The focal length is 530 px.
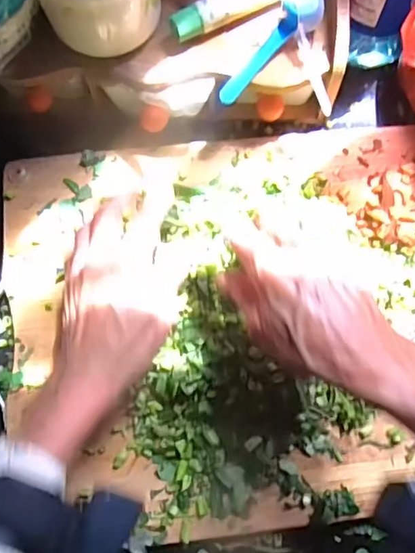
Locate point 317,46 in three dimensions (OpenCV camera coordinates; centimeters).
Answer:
(9.1, -19.0, 43.9)

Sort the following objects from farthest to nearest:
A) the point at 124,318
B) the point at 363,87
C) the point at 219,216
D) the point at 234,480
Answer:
the point at 363,87
the point at 219,216
the point at 234,480
the point at 124,318

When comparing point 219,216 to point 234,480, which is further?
point 219,216

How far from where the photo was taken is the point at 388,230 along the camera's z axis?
1.477ft

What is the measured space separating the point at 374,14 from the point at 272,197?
0.186 meters

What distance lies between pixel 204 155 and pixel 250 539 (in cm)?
32.4

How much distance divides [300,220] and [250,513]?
23.6 centimetres

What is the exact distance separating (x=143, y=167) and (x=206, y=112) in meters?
0.079

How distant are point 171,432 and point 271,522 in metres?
0.101

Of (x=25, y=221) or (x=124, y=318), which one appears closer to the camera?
(x=124, y=318)

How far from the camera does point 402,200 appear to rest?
46.4cm

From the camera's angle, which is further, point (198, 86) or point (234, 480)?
point (198, 86)

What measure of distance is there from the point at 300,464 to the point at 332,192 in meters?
0.231

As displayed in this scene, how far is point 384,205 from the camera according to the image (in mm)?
460

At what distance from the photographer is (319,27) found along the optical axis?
44.2 centimetres

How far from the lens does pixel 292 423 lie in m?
0.403

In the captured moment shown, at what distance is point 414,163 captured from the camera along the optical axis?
1.552 ft

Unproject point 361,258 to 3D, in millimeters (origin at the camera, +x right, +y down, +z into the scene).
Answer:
(128, -15, 434)

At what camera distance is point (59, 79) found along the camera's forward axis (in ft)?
1.518

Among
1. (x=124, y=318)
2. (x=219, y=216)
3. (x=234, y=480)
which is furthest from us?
(x=219, y=216)

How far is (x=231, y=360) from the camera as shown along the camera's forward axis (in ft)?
1.282

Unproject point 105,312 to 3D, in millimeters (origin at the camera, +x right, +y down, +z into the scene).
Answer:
(-62, 22, 326)

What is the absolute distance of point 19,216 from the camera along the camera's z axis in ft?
1.527
